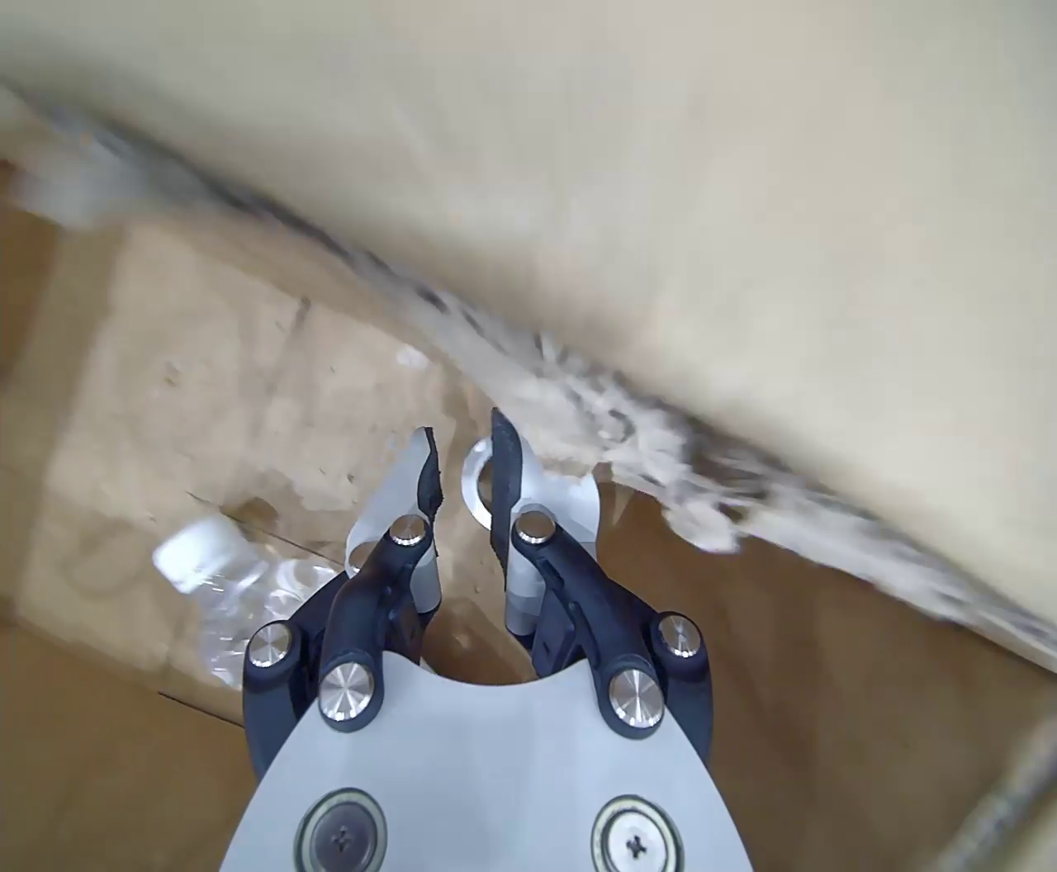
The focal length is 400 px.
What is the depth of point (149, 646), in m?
0.19
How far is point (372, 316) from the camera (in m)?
0.18
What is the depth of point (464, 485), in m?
0.18
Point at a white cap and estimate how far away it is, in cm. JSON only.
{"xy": [196, 552], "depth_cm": 15.3}
